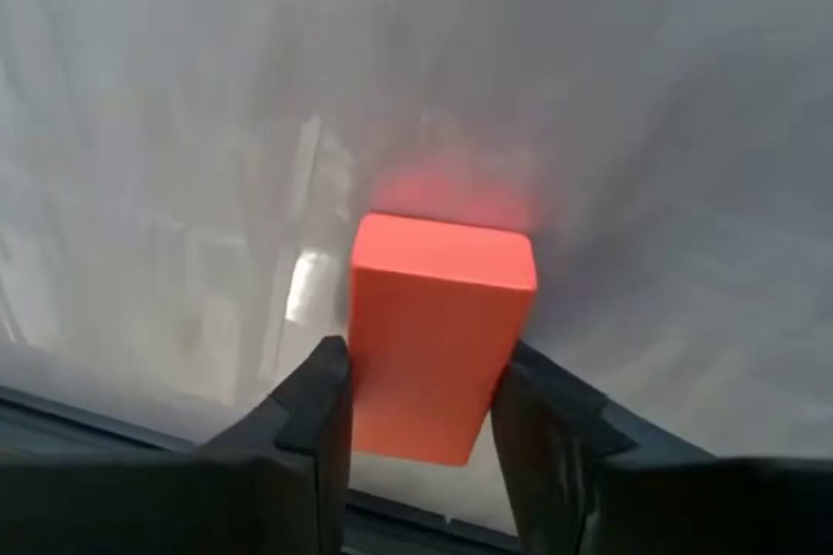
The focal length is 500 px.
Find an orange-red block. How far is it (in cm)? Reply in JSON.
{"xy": [443, 284], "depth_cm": 7.6}
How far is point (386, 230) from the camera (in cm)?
8.0
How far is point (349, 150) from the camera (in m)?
0.071
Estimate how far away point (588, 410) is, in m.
0.072
